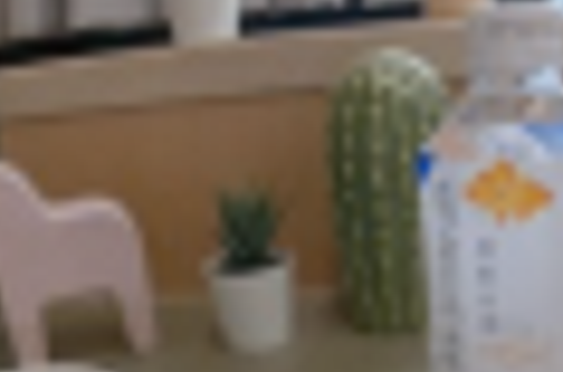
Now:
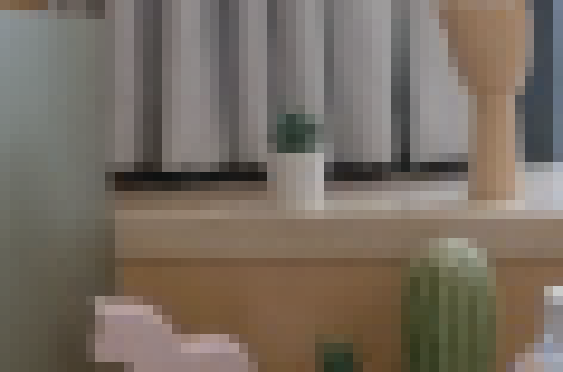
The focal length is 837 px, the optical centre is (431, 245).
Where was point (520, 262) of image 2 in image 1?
hidden
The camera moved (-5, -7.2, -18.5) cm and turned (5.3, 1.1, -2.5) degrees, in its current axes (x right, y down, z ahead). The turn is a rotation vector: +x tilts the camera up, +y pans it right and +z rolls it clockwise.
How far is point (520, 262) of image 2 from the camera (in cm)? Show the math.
Same point in image 1: hidden, so can't triangulate
Estimated depth ≈ 78.9 cm
